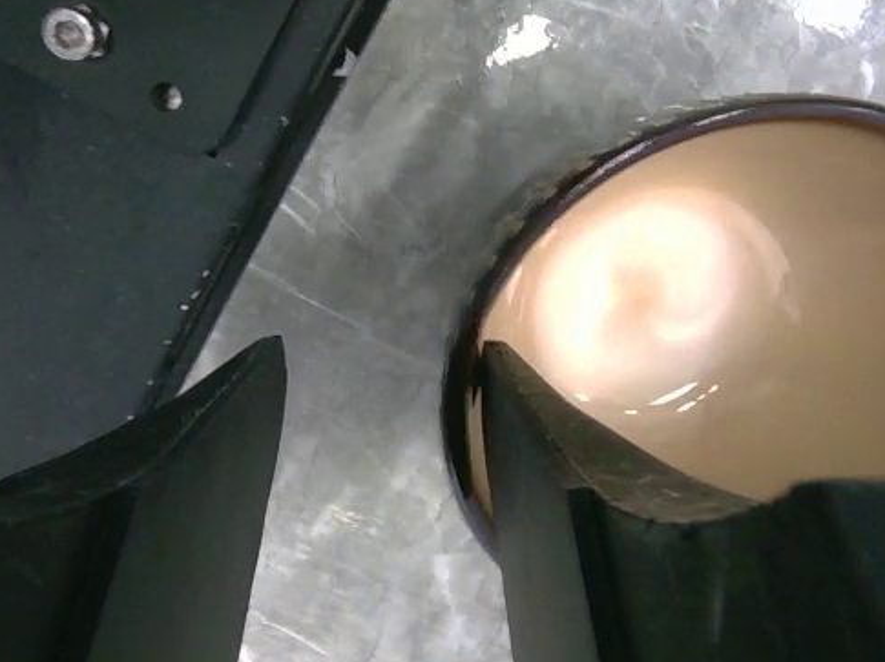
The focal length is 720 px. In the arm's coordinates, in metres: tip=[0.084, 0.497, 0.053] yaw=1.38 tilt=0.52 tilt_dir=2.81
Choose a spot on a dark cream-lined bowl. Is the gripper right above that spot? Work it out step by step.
Dark cream-lined bowl: at (745, 289)
Going straight down, the gripper lands at: (374, 289)
Error right in the image ≈ 0.089 m
Error up in the image ≈ 0.003 m
Image right, in the arm's axes = (cos(yaw), sin(yaw)) = (cos(1.38), sin(1.38)) = (0.190, 0.982)
Image up, in the arm's axes = (-sin(yaw), cos(yaw)) = (-0.982, 0.190)
Move = error right · image right + error up · image up = 0.089 · (0.190, 0.982) + 0.003 · (-0.982, 0.190) = (0.014, 0.088) m
Target = tip + move = (0.084, 0.497) + (0.014, 0.088) = (0.098, 0.585) m
Length of the move = √(0.014² + 0.088²) = 0.089 m
Lined up (within 0.02 m)? 0.089 ≥ 0.02, so no
